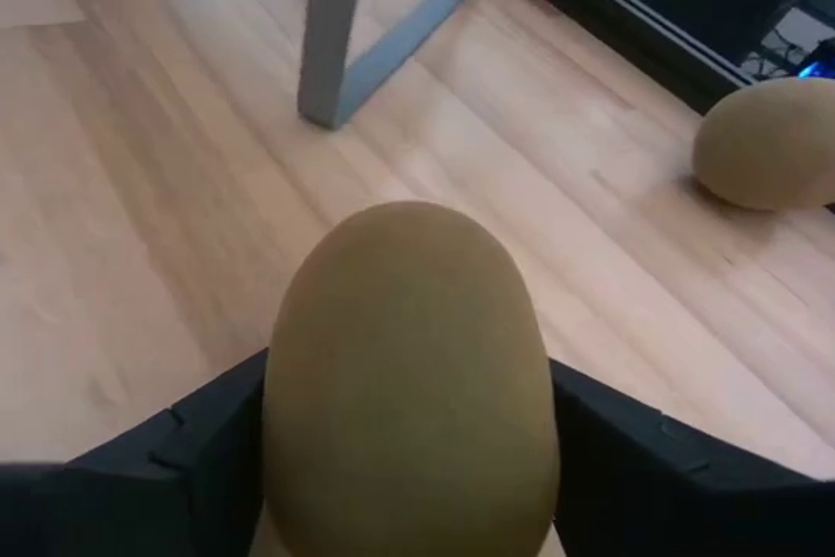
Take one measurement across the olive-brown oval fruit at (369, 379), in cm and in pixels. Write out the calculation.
True size: about 4.6 cm
Edges: (265, 379), (551, 379)
Size in the image = 551 - 265 = 286 px
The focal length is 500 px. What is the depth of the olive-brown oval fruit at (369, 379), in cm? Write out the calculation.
Depth = focal length * true size / size in the image = 500 * 4.6 / 286 = 8.0 cm
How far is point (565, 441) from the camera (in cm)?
8.4
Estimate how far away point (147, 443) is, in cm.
6.4
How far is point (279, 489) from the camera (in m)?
0.077
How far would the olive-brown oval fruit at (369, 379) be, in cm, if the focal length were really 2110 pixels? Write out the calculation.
Depth = focal length * true size / size in the image = 2110 * 4.6 / 286 = 33.9 cm
